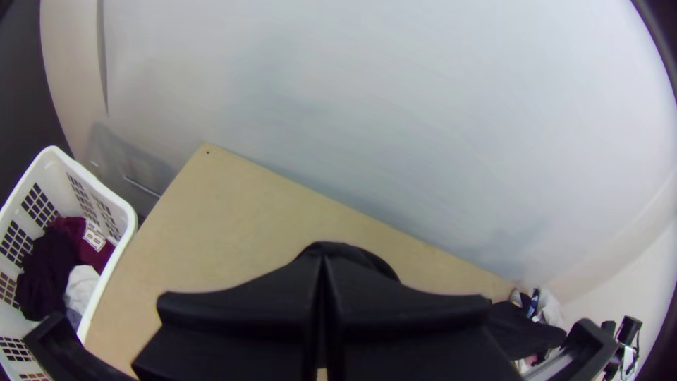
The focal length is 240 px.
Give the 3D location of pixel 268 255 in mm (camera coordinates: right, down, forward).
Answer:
(-93, 107, 412)

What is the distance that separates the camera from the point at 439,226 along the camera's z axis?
0.570 meters

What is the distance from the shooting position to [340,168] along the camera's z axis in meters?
0.497

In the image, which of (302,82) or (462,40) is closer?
(462,40)

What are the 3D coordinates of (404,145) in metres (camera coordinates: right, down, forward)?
(0.153, -0.091, 0.425)

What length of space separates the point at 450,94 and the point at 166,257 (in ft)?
1.752

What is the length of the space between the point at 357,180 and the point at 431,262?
0.918 ft

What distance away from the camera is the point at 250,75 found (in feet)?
1.213

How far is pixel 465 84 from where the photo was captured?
307mm

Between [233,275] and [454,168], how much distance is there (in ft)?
1.496

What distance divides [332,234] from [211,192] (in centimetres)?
25.4

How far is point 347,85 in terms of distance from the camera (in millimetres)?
359

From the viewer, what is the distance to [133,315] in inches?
10.16

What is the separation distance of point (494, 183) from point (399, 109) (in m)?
0.281

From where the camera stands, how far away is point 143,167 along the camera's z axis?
63.1 cm

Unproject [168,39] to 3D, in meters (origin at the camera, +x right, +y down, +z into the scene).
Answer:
(-0.286, -0.291, 0.317)

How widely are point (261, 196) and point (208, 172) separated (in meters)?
0.122

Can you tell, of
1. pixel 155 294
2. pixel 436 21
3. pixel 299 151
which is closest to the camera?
pixel 436 21

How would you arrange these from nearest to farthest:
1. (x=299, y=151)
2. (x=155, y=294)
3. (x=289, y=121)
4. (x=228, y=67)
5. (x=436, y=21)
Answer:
(x=436, y=21), (x=155, y=294), (x=228, y=67), (x=289, y=121), (x=299, y=151)

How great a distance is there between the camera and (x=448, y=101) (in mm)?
339

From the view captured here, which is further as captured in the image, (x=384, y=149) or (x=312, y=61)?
(x=384, y=149)

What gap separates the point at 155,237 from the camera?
344 mm

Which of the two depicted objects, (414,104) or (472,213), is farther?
(472,213)
